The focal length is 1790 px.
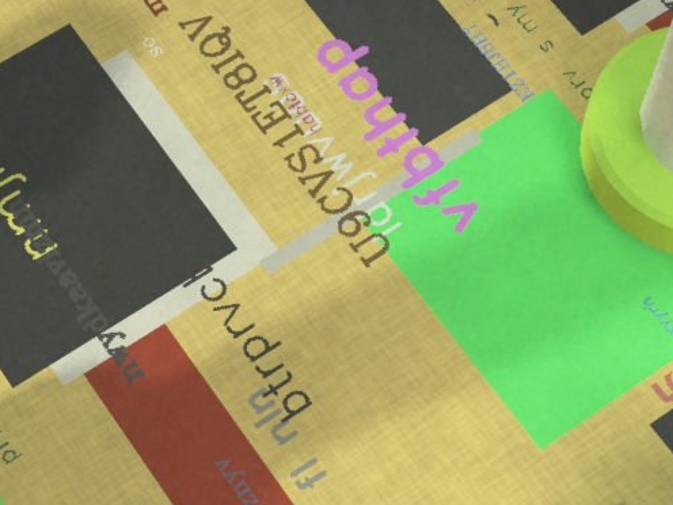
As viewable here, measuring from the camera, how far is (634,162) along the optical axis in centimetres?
90.9

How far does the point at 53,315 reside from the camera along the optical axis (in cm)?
90.5

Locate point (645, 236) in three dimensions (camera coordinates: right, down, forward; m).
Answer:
(0.158, -0.008, 0.919)

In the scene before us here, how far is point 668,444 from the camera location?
2.897 feet

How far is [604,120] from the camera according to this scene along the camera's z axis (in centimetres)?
91.9

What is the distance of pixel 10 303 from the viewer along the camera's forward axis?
90.7cm

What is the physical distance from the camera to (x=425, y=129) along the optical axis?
37.58 inches

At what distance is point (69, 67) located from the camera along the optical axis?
96.6 cm

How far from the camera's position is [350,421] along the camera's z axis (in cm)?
88.4

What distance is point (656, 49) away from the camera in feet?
3.076
